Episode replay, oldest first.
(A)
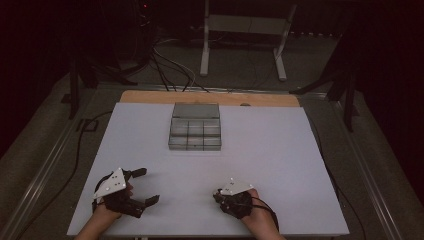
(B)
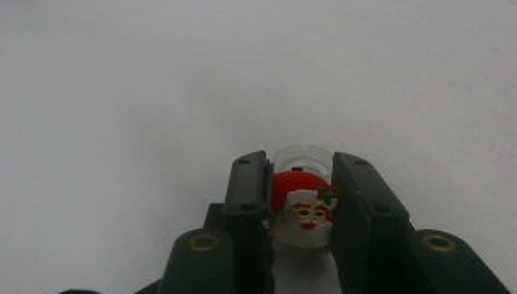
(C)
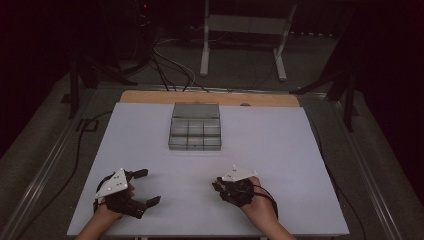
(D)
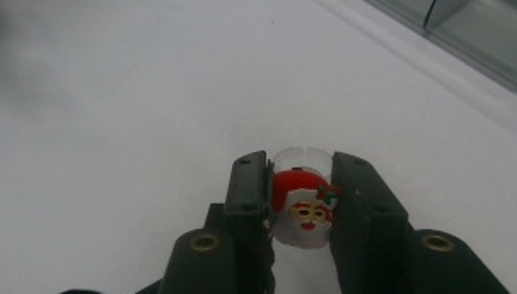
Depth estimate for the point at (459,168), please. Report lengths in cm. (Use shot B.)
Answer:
I'd say 12.5 cm.
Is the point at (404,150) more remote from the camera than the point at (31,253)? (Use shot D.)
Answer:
Yes
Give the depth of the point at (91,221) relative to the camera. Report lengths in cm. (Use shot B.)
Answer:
11.2 cm from the camera.
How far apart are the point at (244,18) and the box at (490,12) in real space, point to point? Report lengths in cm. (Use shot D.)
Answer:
They're about 14.5 cm apart.
